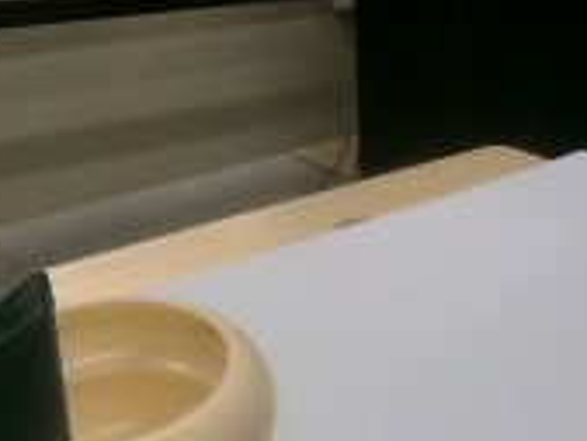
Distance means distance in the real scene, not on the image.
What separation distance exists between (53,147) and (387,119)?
2.246 feet

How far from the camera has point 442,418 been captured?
35.3 centimetres

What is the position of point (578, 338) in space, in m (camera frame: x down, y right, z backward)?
(0.067, 0.162, -0.413)

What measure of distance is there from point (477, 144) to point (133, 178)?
763 millimetres

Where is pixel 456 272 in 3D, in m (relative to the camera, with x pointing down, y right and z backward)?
(0.034, 0.108, -0.487)

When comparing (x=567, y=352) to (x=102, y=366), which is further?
(x=567, y=352)

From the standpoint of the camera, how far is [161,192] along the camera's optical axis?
198.0cm

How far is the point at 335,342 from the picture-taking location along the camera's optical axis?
41.4 centimetres

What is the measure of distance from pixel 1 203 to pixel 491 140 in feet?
3.327

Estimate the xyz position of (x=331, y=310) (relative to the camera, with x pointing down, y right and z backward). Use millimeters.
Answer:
(54, 23, -444)

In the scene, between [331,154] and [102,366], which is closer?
[102,366]

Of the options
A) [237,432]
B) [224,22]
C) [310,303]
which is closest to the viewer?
[237,432]

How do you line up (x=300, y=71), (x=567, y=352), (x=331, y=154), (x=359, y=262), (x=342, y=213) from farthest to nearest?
(x=331, y=154), (x=300, y=71), (x=342, y=213), (x=359, y=262), (x=567, y=352)

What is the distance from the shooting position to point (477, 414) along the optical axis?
35.6 cm

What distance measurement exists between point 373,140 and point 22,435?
153.6cm

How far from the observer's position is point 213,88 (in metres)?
1.762

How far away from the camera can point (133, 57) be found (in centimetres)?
161.6

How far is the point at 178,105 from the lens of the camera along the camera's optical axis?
171.6cm

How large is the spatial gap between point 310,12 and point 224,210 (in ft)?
1.887

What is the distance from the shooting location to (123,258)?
0.554 m

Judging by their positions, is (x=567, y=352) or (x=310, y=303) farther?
(x=310, y=303)

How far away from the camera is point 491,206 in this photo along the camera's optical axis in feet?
1.917

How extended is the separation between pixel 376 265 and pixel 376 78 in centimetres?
108.9
